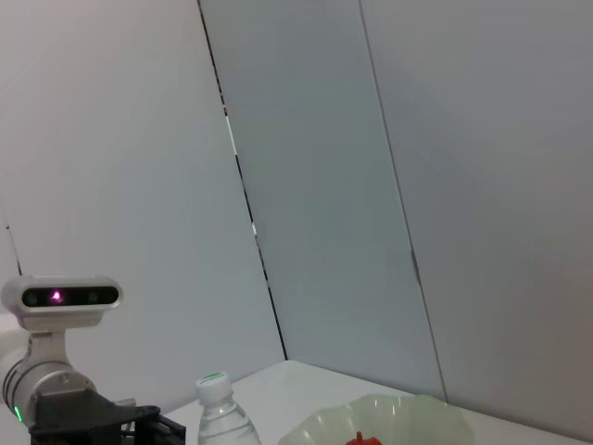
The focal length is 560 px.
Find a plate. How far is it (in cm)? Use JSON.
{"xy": [389, 418], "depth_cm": 68.4}
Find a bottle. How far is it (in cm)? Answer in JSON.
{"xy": [220, 418], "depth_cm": 53.2}
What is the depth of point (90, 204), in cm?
96.1
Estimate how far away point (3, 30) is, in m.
0.907
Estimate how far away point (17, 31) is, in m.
0.917
